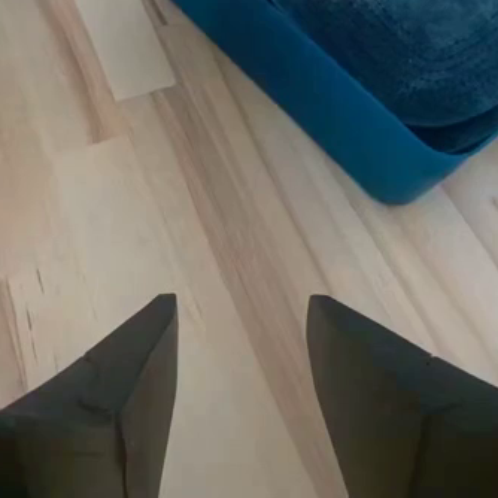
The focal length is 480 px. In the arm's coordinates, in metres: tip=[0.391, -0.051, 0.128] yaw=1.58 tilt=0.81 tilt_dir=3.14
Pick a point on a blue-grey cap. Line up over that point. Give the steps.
Blue-grey cap: pixel (430, 36)
Going straight down, the gripper lands at: (223, 395)
Offset right in the image ≈ 0.113 m
Offset up in the image ≈ 0.178 m
Image right, in the arm's axes = (cos(yaw), sin(yaw)) = (cos(1.58), sin(1.58)) = (-0.009, 1.000)
Image up, in the arm's axes = (-sin(yaw), cos(yaw)) = (-1.000, -0.009)
Move = offset right · image right + offset up · image up = 0.113 · (-0.009, 1.000) + 0.178 · (-1.000, -0.009) = (-0.179, 0.111) m
Goal = tip + move = (0.391, -0.051) + (-0.179, 0.111) = (0.212, 0.060) m
Length of the move = √((-0.179)² + 0.111²) = 0.211 m
Lined up already (within 0.02 m)? 0.211 ≥ 0.02, so no
